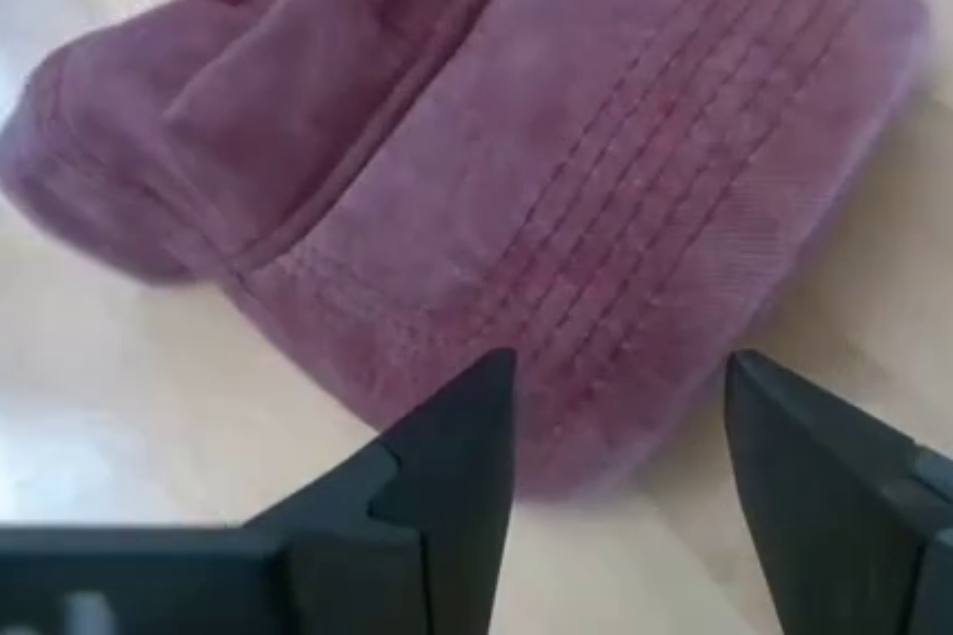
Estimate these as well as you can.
pre-approach TCP alignment for the stitched brim at 629,249:
0.1 cm right, 1.7 cm up
end effector approach distance the stitched brim at 629,249:
2.0 cm
